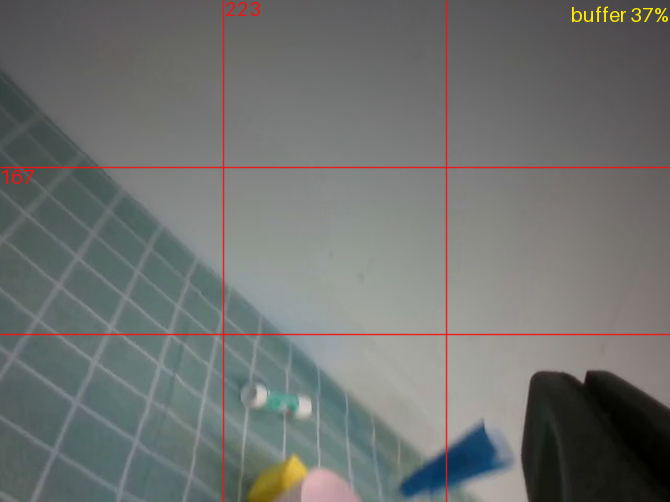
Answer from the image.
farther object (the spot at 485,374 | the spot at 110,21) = The spot at 485,374.
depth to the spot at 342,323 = 69.0 centimeters.
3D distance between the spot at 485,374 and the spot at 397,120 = 33.0 centimeters.
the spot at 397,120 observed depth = 56.7 centimeters.
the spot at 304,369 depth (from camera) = 68.3 centimeters.
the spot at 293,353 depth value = 68.6 centimeters.
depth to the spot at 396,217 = 62.0 centimeters.
